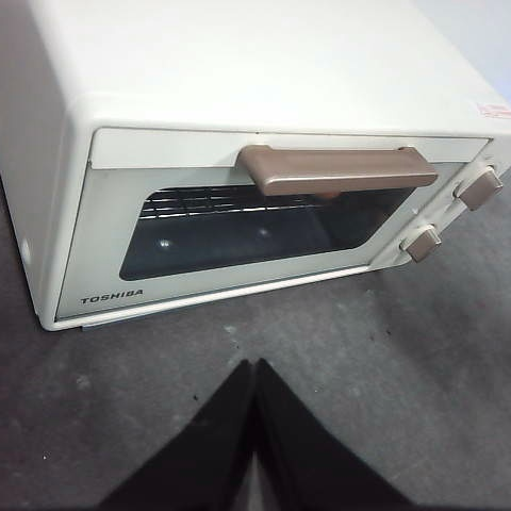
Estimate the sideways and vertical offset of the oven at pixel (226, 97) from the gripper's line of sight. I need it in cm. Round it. 2 cm left, 6 cm up
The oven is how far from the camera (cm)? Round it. 24 cm
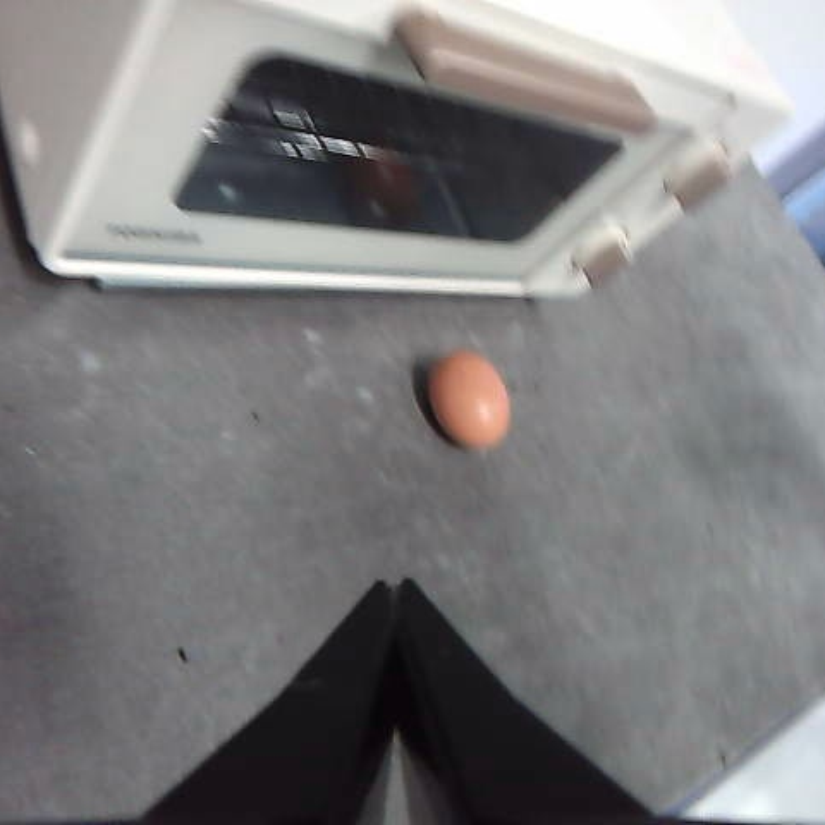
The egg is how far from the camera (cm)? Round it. 44 cm
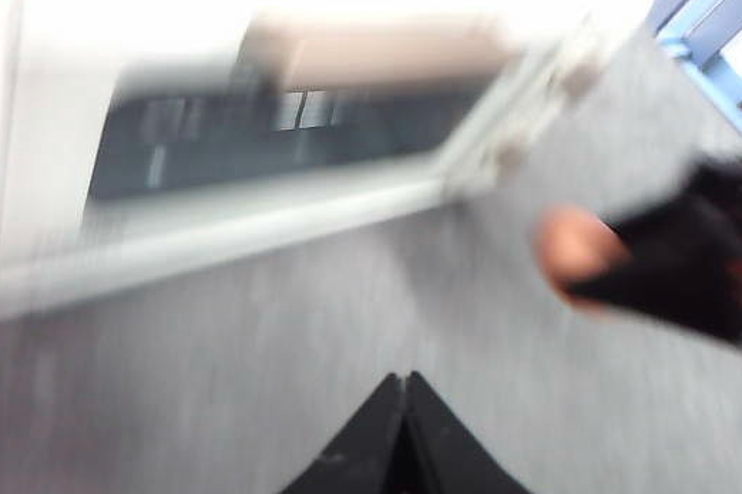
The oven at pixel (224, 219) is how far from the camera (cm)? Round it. 36 cm
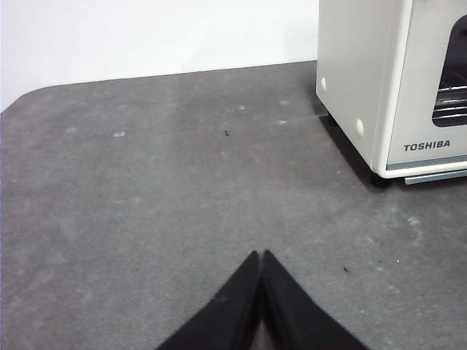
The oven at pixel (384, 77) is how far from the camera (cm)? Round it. 28 cm
